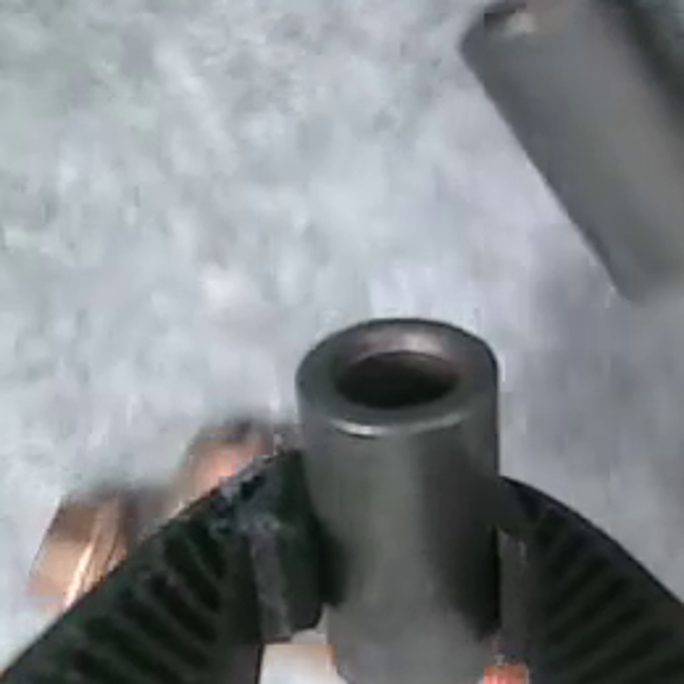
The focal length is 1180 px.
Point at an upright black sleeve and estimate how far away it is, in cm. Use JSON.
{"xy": [398, 440], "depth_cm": 10.9}
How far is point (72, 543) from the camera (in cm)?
15.9
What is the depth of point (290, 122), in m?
0.14
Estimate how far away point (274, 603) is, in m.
0.12
